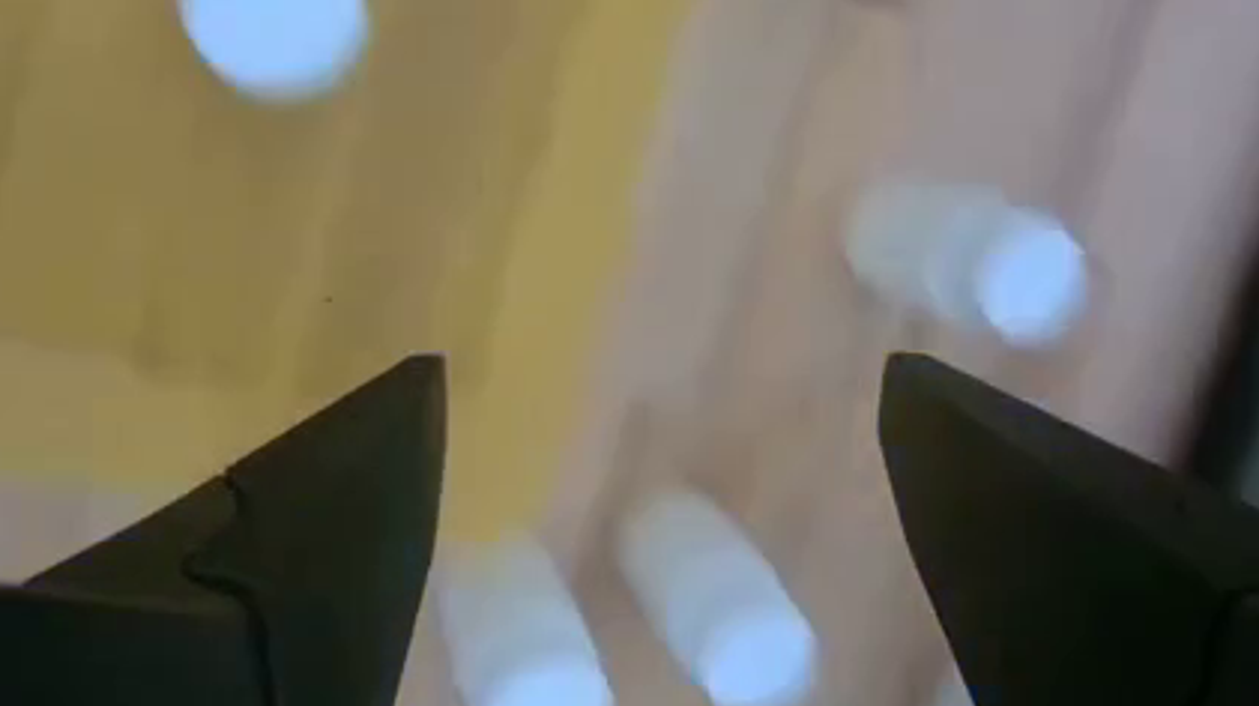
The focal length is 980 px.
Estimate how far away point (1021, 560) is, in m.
0.079
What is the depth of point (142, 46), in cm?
26.2
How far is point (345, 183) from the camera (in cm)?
28.5
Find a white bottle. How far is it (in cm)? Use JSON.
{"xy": [728, 620], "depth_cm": 27.3}
